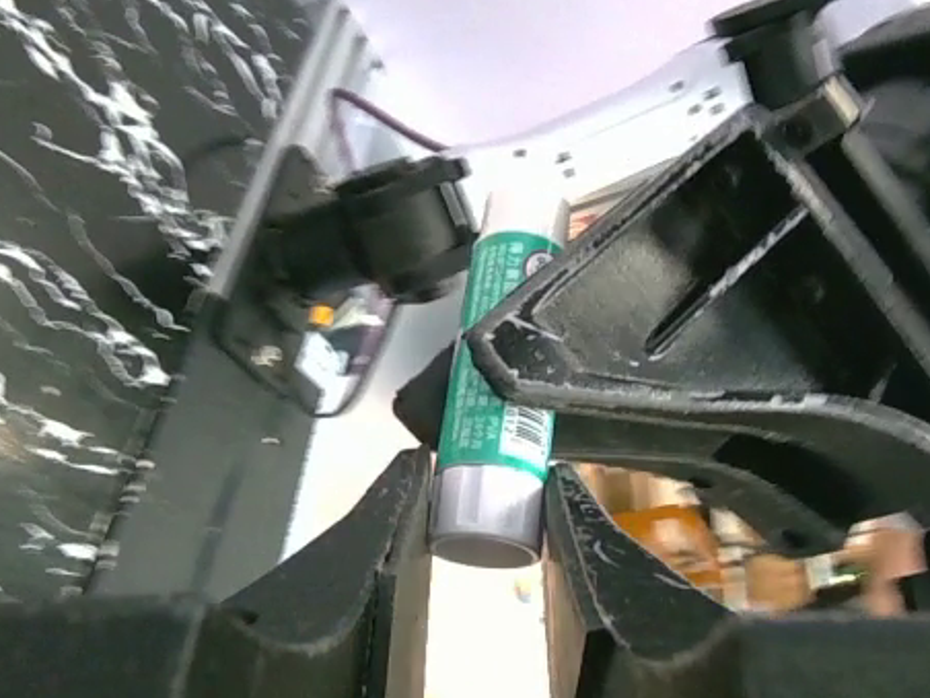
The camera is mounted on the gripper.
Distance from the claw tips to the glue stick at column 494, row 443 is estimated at 2.0 cm.
